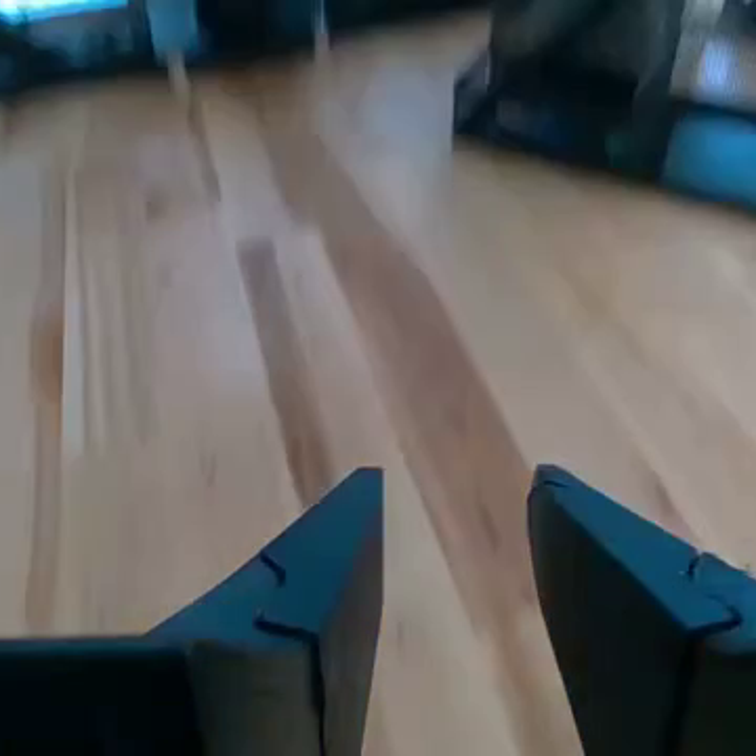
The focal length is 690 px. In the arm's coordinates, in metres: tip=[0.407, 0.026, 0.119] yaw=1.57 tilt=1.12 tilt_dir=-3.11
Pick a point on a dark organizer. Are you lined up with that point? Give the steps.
Dark organizer: pixel (660, 106)
Going straight down, the gripper lands at: (466, 740)
Offset right in the image: about 0.125 m
Offset up in the image: about 0.304 m
Image right, in the arm's axes = (cos(yaw), sin(yaw)) = (cos(1.57), sin(1.57)) = (0.001, 1.000)
Image up, in the arm's axes = (-sin(yaw), cos(yaw)) = (-1.000, 0.001)
Move = offset right * image right + offset up * image up = 0.125 * (0.001, 1.000) + 0.304 * (-1.000, 0.001) = (-0.304, 0.125) m
Goal = tip + move = (0.407, 0.026) + (-0.304, 0.125) = (0.103, 0.151) m
Length of the move = sqrt((-0.304)^2 + 0.125^2) = 0.329 m
Lined up (within 0.02 m)? 0.329 >= 0.02, so no
